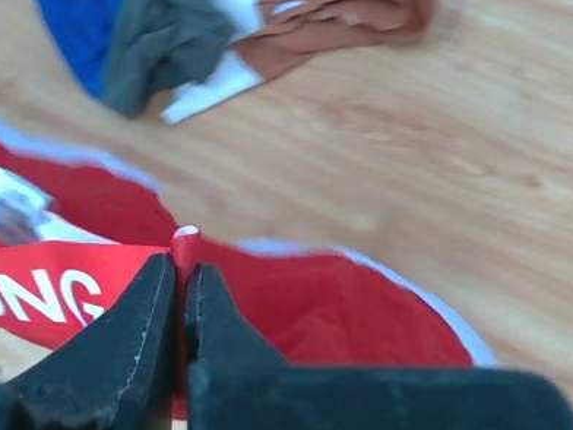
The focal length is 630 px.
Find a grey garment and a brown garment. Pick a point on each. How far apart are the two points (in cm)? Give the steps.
Grey garment: pixel (171, 29), depth ≈ 46.8 cm
Brown garment: pixel (347, 0), depth ≈ 45.7 cm
Offset across the image ≈ 13.0 cm
Depth offset = 46.8 - 45.7 = 1.1 cm
Total distance = √(offset across the image² + depth offset²) = √(13.0² + 1.1²) = 13.0 cm
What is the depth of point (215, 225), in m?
0.476
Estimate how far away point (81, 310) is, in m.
0.163
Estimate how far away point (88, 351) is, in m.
0.087
